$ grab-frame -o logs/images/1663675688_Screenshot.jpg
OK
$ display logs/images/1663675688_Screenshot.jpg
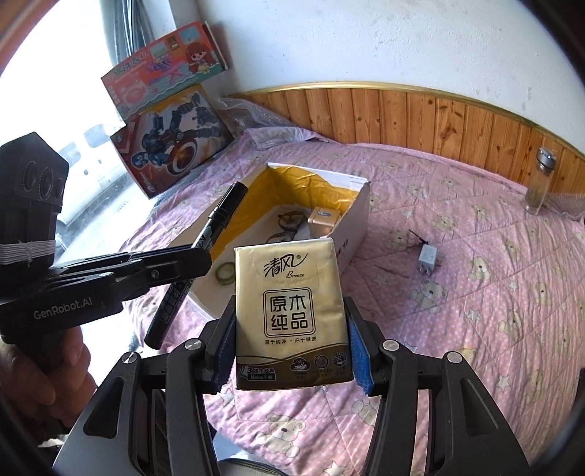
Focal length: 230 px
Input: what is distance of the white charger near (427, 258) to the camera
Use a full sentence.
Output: The scene depth at the white charger near (427, 258) is 12.9 inches.
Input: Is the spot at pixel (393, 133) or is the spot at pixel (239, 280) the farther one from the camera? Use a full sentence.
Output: Of the spot at pixel (393, 133) and the spot at pixel (239, 280), the more distant from the viewpoint is the spot at pixel (393, 133).
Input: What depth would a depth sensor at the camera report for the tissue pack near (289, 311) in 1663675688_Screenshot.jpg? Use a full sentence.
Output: By my estimate, the tissue pack near (289, 311) in 1663675688_Screenshot.jpg is 3.9 inches from the camera.
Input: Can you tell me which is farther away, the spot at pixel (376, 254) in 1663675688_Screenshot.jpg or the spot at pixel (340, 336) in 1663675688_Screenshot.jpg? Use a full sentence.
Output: Depth comparison of the spot at pixel (376, 254) in 1663675688_Screenshot.jpg and the spot at pixel (340, 336) in 1663675688_Screenshot.jpg: the farther is the spot at pixel (376, 254) in 1663675688_Screenshot.jpg.
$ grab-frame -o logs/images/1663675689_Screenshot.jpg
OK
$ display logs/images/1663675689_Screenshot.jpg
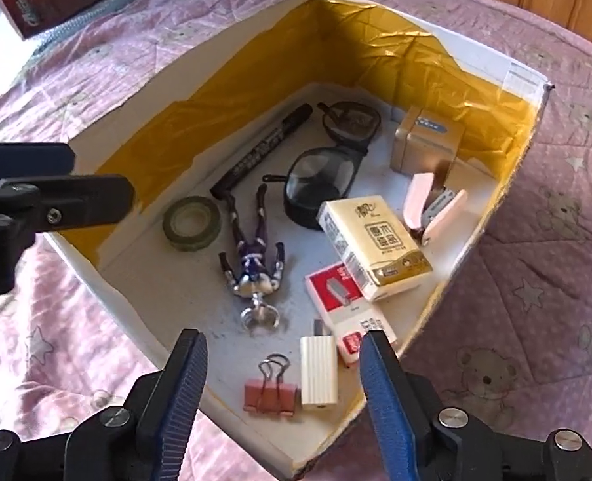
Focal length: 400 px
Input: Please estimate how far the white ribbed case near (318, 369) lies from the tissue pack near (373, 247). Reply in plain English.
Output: Straight-line distance, the white ribbed case near (318, 369) to the tissue pack near (373, 247): 3.4 inches.
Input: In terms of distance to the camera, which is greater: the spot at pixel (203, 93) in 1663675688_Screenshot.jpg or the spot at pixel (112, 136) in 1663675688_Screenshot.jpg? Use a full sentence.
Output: Checking the spot at pixel (203, 93) in 1663675688_Screenshot.jpg against the spot at pixel (112, 136) in 1663675688_Screenshot.jpg, the farther from the camera turns out to be the spot at pixel (203, 93) in 1663675688_Screenshot.jpg.
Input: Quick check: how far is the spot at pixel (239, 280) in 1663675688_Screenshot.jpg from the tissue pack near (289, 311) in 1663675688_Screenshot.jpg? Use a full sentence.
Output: Measured point to point, the spot at pixel (239, 280) in 1663675688_Screenshot.jpg and the tissue pack near (289, 311) in 1663675688_Screenshot.jpg are 1.2 inches apart.
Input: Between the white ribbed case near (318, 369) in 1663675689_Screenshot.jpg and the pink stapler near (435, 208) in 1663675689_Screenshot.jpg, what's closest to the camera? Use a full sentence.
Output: Of the white ribbed case near (318, 369) in 1663675689_Screenshot.jpg and the pink stapler near (435, 208) in 1663675689_Screenshot.jpg, the lower depth value goes to the white ribbed case.
